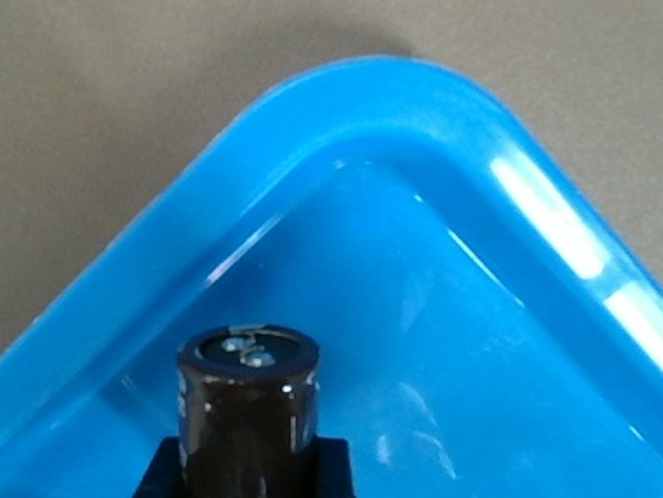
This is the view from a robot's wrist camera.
**What is the Euclidean distance between the dark brown electrolytic capacitor at (244, 465) and the spot at (394, 317)? A rough figure will do.**
Somewhere around 2 in.

**Which one is farther, camera-wise: the dark brown electrolytic capacitor at (244, 465) or the spot at (388, 248)?**
The spot at (388, 248) is more distant.

**From the camera's point of view, is the spot at (394, 317) more than 3.3 in away? Write 1 for yes and 0 for no.**
1

**Along the viewing direction, how far away is the spot at (270, 364)? A rough figure will do.**
Estimated at 5 in.

**How far is the spot at (89, 93) away from the spot at (270, 364)? A rough figure will do.**
About 3 in, straight-line.

**Depth estimate for the spot at (388, 302), please. A rough figure will do.**
Around 7 in.

**What's the z-distance of the spot at (606, 178) from the camera? A rough figure will do.**
It's 6 in away.

